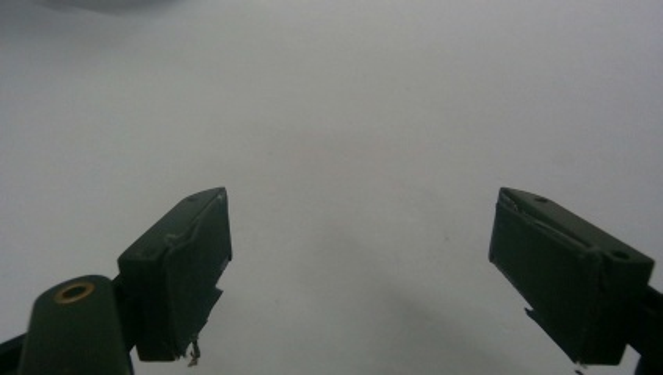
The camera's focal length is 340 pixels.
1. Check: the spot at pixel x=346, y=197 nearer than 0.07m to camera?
No.
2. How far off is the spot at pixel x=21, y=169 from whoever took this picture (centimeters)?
15.7cm.
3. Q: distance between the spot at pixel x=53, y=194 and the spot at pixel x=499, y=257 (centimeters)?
17.9cm.
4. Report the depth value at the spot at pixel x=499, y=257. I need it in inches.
3.6in.
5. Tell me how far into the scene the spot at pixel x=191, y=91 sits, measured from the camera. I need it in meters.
0.189m.
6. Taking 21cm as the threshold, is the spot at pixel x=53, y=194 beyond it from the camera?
No.
